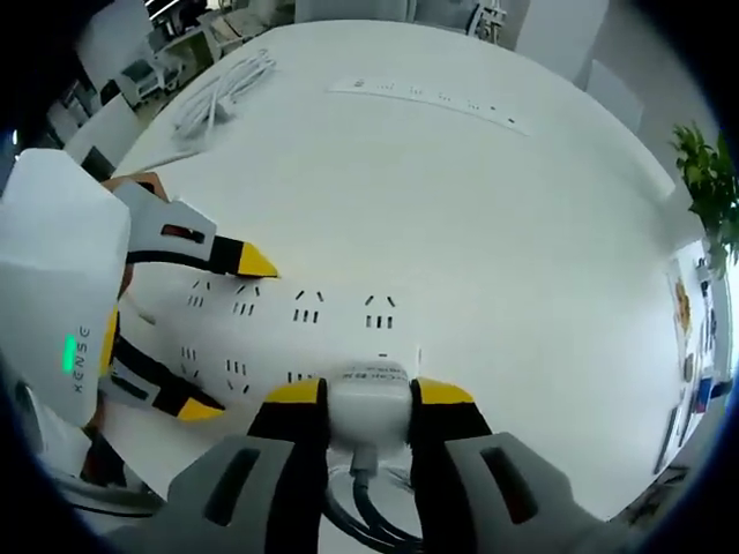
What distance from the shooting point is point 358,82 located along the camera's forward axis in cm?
27.5

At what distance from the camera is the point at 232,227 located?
0.197 metres

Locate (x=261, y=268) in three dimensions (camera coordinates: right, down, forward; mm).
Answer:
(-71, -5, 149)

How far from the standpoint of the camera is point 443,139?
233mm

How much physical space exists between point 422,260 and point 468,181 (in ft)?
0.332

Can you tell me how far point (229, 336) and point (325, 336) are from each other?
67 millimetres

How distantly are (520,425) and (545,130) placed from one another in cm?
40.1

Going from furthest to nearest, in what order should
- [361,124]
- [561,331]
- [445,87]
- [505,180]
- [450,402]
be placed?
[445,87], [361,124], [505,180], [561,331], [450,402]

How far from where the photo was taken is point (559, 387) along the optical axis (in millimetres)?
150

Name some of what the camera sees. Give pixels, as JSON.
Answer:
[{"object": "cable", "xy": [364, 514]}]

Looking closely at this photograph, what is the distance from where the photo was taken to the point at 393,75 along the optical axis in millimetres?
285

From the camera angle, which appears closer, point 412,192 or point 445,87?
point 412,192

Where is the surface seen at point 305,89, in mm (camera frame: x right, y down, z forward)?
(-93, -275, 272)

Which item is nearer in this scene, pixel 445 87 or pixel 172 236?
pixel 172 236

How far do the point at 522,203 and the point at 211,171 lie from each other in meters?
0.344

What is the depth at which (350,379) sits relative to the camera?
96 mm

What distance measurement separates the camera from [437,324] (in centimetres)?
17.1

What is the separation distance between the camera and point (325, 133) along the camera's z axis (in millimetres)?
234
